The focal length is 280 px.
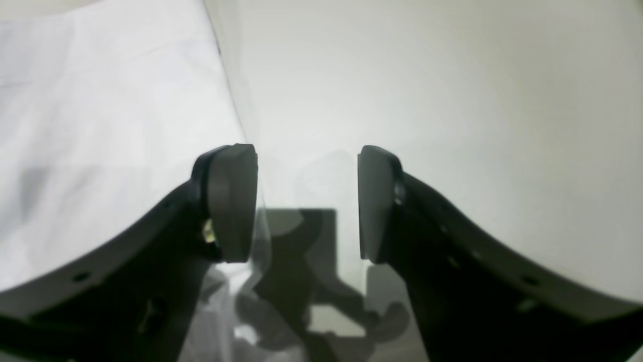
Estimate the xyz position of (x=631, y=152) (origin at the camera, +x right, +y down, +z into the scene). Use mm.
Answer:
(153, -14, 133)

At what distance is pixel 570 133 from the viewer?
0.453 feet

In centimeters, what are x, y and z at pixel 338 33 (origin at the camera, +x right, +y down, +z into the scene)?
(0.9, -8.0, 14.8)

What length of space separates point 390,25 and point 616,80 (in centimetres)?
11.9

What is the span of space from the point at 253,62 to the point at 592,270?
19.9 centimetres

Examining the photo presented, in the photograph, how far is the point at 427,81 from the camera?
5.67 inches

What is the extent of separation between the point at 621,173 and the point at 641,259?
0.139 ft

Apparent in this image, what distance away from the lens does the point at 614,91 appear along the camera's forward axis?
138 millimetres

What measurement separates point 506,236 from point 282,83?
0.136 metres

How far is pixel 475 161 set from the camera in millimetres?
139

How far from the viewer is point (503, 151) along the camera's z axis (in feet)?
0.458

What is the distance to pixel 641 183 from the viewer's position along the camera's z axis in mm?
132

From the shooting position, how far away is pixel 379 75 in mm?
145

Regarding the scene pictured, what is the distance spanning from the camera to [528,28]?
0.143 meters

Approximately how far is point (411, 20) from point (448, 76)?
37 mm

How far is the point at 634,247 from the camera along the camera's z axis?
0.130 meters

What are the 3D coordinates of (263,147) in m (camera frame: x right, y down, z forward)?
(-0.030, -0.017, 0.141)
